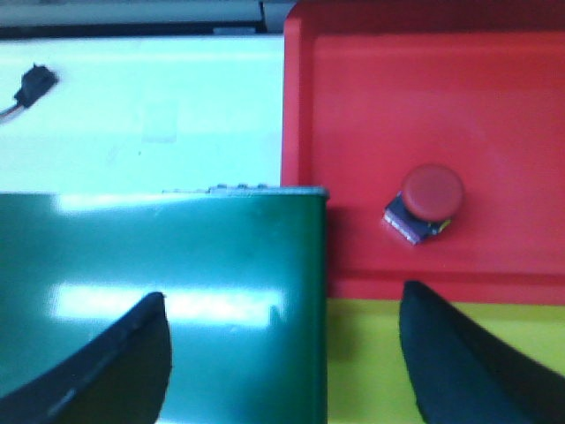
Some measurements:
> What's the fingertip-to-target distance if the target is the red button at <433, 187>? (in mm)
184 millimeters.
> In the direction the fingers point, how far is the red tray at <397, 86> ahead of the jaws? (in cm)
29.0 centimeters.
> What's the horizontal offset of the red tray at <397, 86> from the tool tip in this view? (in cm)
Right: 9.6 centimeters.
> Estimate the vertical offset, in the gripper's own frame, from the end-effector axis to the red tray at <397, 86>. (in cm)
Up: 3.2 centimeters.
